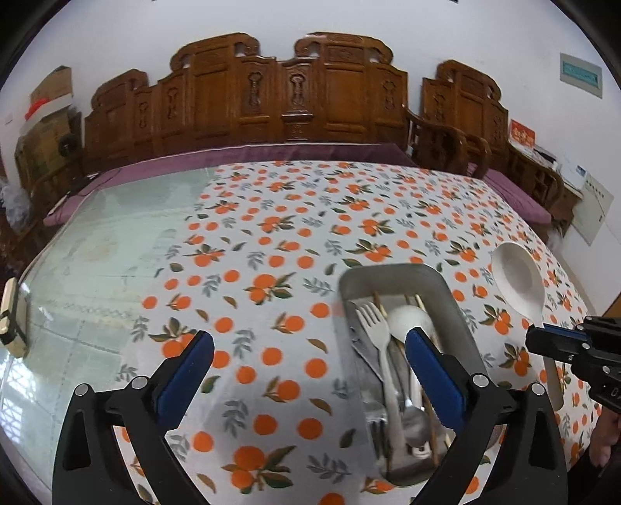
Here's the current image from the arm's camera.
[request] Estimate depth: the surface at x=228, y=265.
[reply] Approximately 12.5 inches.
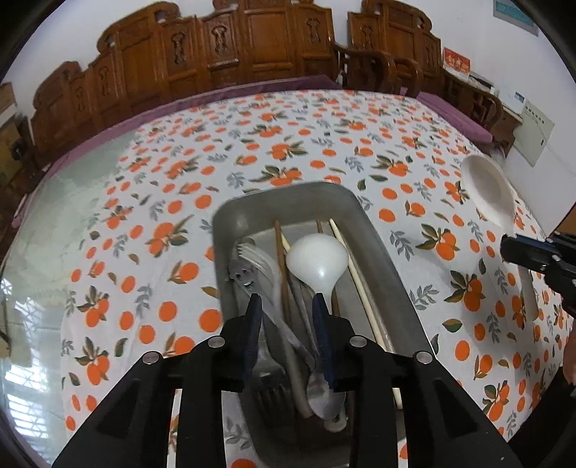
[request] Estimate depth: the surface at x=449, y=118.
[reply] Approximately 26.4 inches.
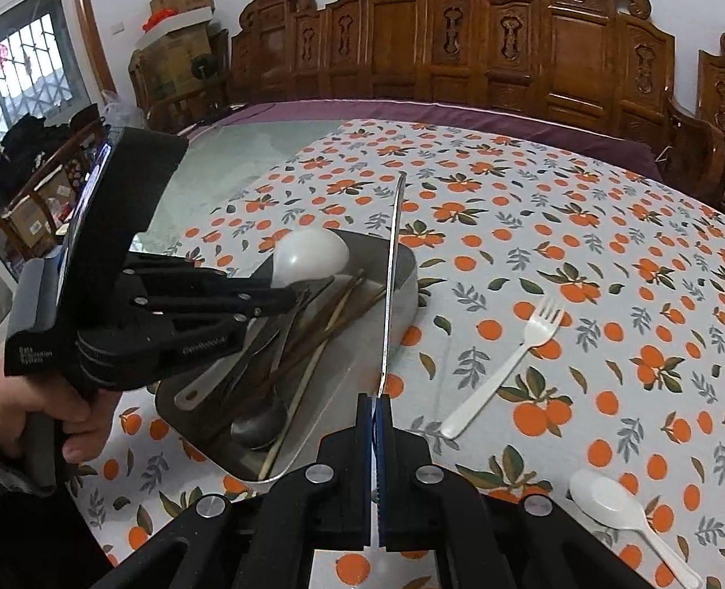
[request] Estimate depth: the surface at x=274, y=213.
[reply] Approximately 17.8 inches.
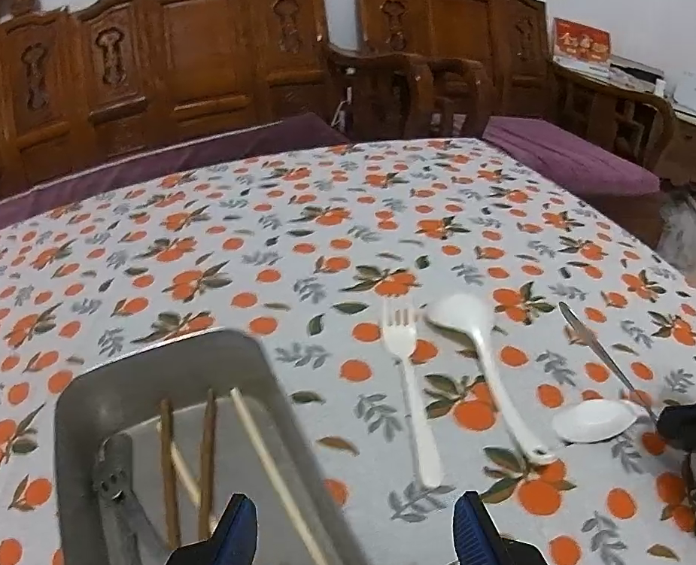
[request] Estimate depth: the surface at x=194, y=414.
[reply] Approximately 10.7 inches.
